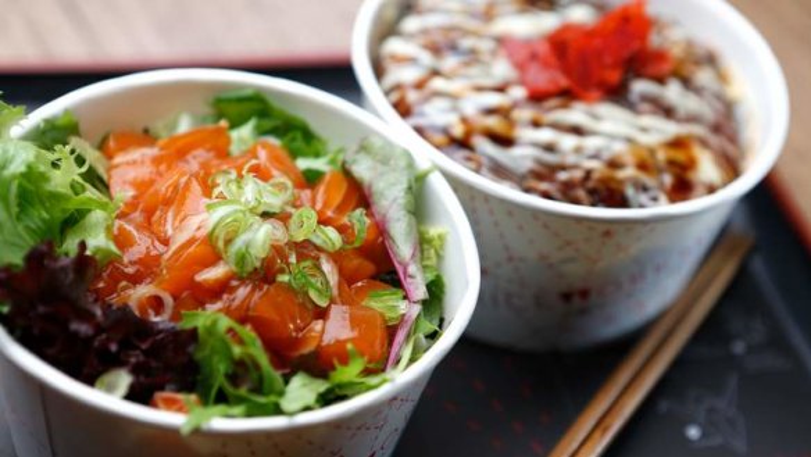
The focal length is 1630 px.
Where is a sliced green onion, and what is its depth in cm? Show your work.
Position in the image: (254, 190)
Endpoints: (213, 182), (292, 199)
Size in the image = √((292 − 213)² + (199 − 182)²) = 81 px
True size ≈ 2.3 cm
Depth = focal length × true size / size in the image = 1630 × 2.3 / 81 = 46.3 cm
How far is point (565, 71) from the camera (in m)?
0.585
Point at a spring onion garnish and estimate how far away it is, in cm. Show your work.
Position in the image: (242, 235)
Endpoints: (206, 207), (267, 254)
Size in the image = √((267 − 206)² + (254 − 207)²) = 77 px
True size ≈ 2.2 cm
Depth = focal length × true size / size in the image = 1630 × 2.2 / 77 = 46.6 cm
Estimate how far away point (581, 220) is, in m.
0.525
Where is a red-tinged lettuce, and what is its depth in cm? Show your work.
Position in the image: (395, 222)
Endpoints: (375, 136), (406, 361)
Size in the image = √((406 − 375)² + (361 − 136)²) = 227 px
True size ≈ 7.0 cm
Depth = focal length × true size / size in the image = 1630 × 7.0 / 227 = 50.3 cm
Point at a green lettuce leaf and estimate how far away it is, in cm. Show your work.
Position in the image: (268, 121)
Endpoints: (217, 95), (329, 152)
Size in the image = √((329 − 217)² + (152 − 95)²) = 126 px
True size ≈ 4.1 cm
Depth = focal length × true size / size in the image = 1630 × 4.1 / 126 = 53.0 cm
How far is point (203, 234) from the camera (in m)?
0.458
